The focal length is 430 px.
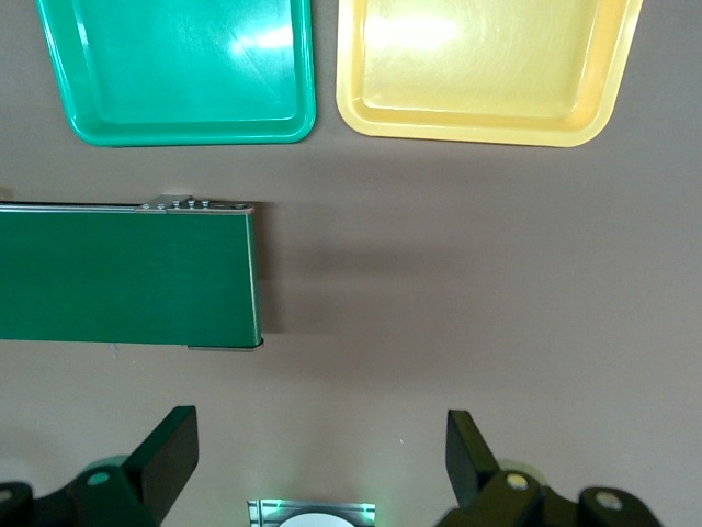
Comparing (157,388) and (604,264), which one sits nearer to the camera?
(604,264)

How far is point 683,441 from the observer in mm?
583

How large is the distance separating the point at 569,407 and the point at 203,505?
22.47 inches

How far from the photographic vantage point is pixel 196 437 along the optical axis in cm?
15.2

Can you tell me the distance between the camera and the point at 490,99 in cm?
42.5

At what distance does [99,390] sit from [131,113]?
0.380 metres

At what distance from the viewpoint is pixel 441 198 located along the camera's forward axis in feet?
1.523

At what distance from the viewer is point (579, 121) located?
1.360 ft

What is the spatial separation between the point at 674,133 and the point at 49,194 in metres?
0.678

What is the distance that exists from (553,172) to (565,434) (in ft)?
1.210

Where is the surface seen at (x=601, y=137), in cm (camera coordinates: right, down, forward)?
(25.5, -13.1, 43.4)

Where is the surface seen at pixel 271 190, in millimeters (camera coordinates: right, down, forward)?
(-91, -82, 468)

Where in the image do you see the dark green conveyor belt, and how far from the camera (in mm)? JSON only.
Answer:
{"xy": [127, 275], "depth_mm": 436}

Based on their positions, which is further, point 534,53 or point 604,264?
point 604,264

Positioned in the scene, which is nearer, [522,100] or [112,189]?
[522,100]

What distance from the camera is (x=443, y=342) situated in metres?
0.534

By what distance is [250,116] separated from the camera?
1.439ft

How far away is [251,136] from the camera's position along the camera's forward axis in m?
0.426
